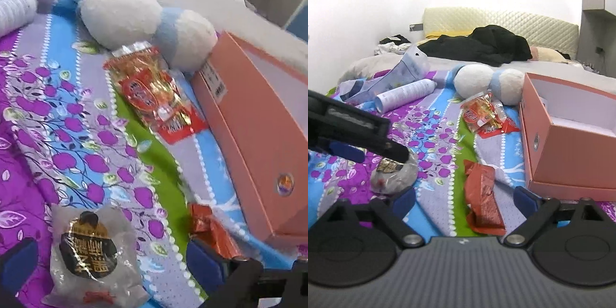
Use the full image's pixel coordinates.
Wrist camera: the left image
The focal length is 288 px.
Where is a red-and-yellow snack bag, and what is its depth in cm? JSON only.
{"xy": [147, 88], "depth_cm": 36.6}
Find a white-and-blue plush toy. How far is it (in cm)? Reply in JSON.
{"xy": [144, 24], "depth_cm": 39.5}
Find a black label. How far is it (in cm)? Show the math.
Pixel: (95, 261)
Edge pixels: (72, 220), (101, 278)
Span in the image = sqrt((101 - 72)^2 + (278 - 220)^2) = 65 px
Real span: about 4.4 cm
Distance = focal length * real span / span in the image = 288 * 4.4 / 65 = 19.5 cm
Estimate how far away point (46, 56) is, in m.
0.37
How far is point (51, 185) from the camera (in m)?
0.24
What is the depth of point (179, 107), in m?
0.36
